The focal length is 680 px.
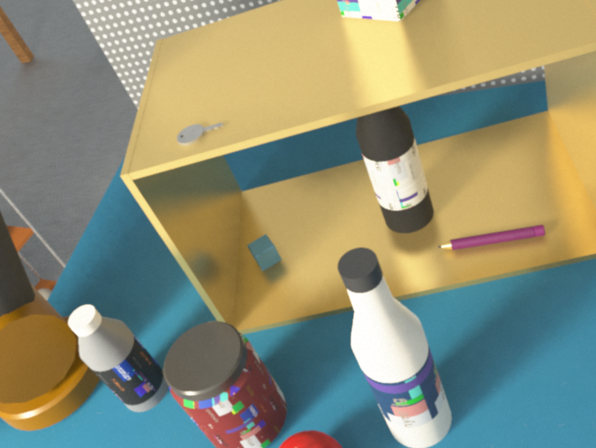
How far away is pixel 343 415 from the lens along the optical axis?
68.1 centimetres

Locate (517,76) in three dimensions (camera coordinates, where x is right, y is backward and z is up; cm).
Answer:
(32.8, -102.6, 22.0)

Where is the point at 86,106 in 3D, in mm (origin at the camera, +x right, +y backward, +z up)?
(-866, -2802, 482)

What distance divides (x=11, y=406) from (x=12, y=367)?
0.269 ft

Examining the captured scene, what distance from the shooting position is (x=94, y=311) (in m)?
0.691

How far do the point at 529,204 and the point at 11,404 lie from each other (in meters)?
0.639

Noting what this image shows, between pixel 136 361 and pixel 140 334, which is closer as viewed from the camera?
pixel 136 361

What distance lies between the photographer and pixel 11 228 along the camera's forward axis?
6.122 feet

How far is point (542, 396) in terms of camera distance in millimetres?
630

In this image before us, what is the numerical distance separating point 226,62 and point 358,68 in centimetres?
16.0

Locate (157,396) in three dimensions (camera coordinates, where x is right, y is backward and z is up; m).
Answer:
(-0.157, -0.762, -0.192)

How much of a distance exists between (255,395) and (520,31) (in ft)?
1.313

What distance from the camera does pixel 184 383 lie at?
2.027 feet

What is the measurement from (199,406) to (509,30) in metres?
0.428

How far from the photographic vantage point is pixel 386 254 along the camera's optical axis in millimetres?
802

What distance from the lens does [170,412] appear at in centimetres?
75.3

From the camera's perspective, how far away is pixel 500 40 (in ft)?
1.917

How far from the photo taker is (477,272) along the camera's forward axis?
2.431ft

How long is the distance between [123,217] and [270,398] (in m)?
0.476
